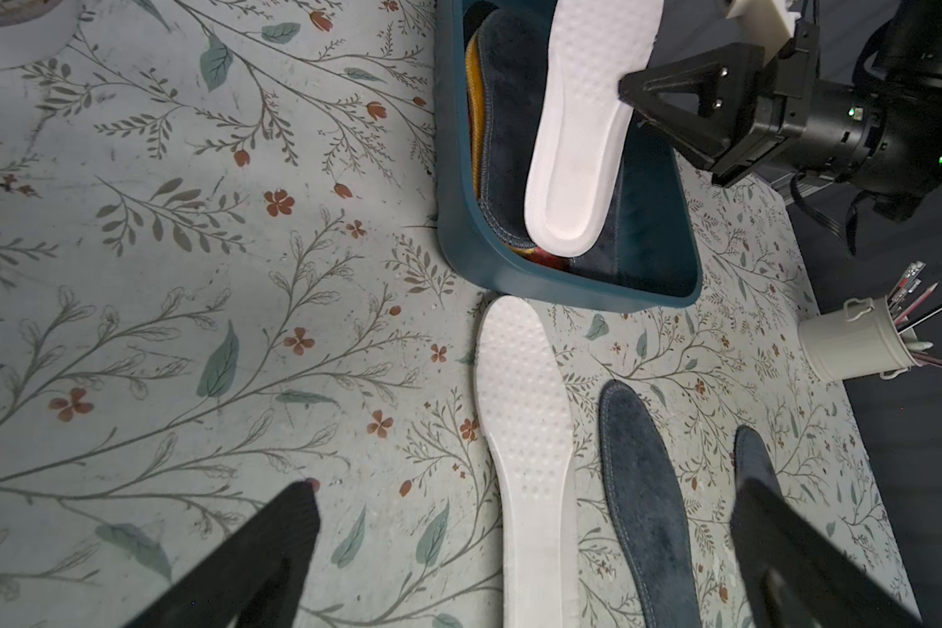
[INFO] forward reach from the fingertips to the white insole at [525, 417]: 0.153 m
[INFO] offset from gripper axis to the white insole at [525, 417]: 0.002 m right, then 0.135 m down
